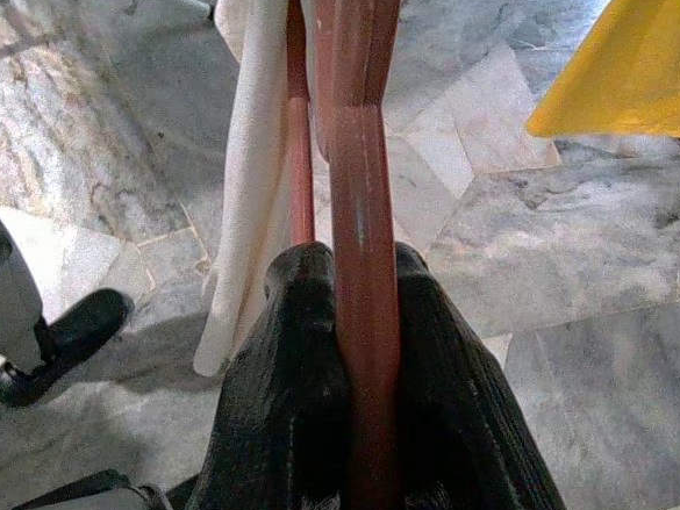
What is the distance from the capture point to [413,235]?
0.837 metres

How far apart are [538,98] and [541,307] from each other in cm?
47.2

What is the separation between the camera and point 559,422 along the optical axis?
75.3 centimetres

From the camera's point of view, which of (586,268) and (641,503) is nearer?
(641,503)

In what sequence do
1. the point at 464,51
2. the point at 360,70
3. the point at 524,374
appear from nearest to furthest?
the point at 360,70, the point at 524,374, the point at 464,51

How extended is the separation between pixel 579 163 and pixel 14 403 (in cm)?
105.8

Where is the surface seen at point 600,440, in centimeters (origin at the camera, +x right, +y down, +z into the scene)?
(42.1, 30.0, 75.2)

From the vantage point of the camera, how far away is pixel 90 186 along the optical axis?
765 millimetres

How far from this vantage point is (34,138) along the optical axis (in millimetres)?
780

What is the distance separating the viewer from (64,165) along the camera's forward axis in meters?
0.771

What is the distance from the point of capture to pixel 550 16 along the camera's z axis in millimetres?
1103

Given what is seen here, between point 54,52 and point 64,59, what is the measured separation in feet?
0.083

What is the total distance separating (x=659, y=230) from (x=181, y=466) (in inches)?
37.79

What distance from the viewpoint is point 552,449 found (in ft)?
2.411

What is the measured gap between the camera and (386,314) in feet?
0.204

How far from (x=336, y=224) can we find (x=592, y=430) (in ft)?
2.798

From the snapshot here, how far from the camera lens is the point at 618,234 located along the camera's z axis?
0.907 meters

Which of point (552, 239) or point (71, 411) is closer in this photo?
point (71, 411)

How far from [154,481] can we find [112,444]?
77 millimetres

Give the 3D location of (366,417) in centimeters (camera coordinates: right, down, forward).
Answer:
(0.3, 2.1, 6.1)

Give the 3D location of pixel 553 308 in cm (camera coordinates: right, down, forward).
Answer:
(37.9, 9.5, 82.6)

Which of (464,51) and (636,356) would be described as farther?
(464,51)

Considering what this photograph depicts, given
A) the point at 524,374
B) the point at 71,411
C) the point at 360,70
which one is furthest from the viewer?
the point at 524,374
